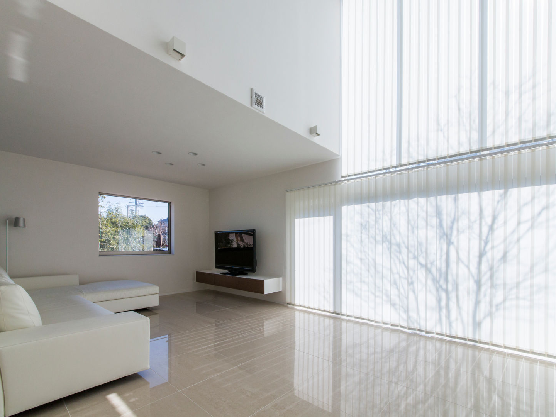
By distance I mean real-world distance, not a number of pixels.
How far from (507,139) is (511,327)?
6.59 feet

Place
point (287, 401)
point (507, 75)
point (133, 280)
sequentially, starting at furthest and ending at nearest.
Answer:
point (133, 280) > point (507, 75) > point (287, 401)

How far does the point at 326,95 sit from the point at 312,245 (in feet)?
7.93

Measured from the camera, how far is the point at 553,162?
120 inches

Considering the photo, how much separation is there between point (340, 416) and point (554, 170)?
313cm

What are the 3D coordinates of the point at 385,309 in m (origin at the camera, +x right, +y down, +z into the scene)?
(1.47, 1.38, 4.07)

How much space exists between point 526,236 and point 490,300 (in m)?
0.77

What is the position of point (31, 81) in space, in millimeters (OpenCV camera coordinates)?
(-2128, -1094, 2461)

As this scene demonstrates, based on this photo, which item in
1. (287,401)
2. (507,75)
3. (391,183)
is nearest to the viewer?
(287,401)

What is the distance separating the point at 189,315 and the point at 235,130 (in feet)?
9.79

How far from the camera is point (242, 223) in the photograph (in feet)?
20.9

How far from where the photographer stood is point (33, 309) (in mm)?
2340

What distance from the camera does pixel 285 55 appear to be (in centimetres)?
359

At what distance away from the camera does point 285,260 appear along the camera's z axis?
18.0 feet

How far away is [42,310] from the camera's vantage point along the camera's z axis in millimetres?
3031

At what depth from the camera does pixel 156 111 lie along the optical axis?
3.06 meters

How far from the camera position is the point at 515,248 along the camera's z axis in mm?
3190

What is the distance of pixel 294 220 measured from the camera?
5391mm

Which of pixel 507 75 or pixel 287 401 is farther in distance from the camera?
pixel 507 75

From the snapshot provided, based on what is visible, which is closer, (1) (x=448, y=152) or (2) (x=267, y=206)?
(1) (x=448, y=152)

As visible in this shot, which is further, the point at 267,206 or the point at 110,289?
the point at 267,206

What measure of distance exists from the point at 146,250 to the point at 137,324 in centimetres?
396

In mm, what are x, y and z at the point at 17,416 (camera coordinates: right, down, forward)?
(-1844, 1473, 2019)
